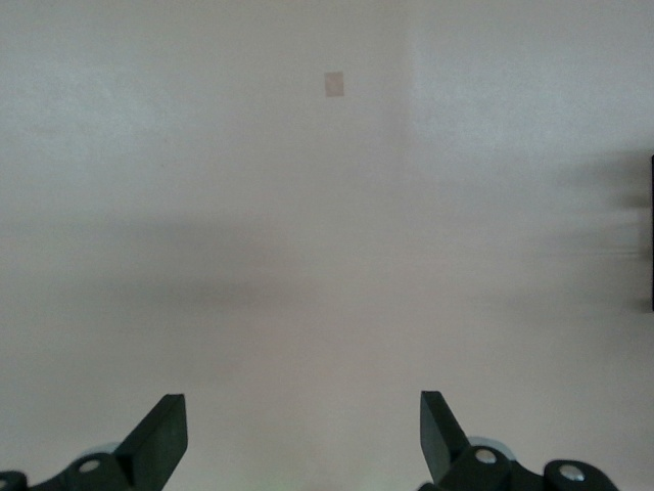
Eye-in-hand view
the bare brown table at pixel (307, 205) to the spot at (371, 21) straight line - 24.3 centimetres
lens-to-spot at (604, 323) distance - 56.9 centimetres
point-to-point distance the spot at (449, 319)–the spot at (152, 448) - 50.5 centimetres
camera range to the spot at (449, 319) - 57.1 centimetres
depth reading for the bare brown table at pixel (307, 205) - 54.0 centimetres
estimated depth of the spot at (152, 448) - 12.2 centimetres
